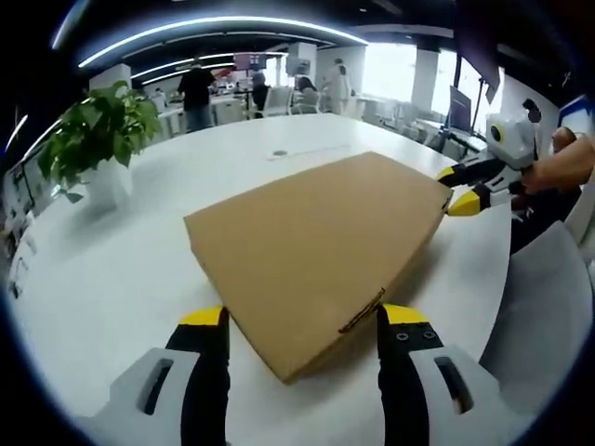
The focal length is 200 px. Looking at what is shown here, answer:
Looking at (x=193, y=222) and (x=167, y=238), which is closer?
(x=193, y=222)

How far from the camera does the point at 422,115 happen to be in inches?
138.08

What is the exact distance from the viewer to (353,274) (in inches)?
4.60

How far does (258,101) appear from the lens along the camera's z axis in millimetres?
2302

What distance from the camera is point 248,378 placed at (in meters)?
0.13

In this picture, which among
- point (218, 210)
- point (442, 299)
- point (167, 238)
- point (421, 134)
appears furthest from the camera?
point (421, 134)

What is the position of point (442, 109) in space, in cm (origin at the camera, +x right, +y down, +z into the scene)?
(318.0, -258.2, 311.3)

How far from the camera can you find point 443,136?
751 millimetres

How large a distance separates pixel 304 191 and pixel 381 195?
8.0 centimetres

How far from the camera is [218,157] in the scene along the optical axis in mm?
504

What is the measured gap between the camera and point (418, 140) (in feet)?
6.84

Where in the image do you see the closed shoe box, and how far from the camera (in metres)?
(316, 237), 0.140 metres

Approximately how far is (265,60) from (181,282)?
3704mm

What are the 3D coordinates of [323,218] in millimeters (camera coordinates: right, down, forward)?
(15, -2, 156)

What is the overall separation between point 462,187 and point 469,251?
1.036 ft

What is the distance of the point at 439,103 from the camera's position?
122.89 inches

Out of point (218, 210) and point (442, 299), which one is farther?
point (442, 299)

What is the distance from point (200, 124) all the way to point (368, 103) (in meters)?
3.90
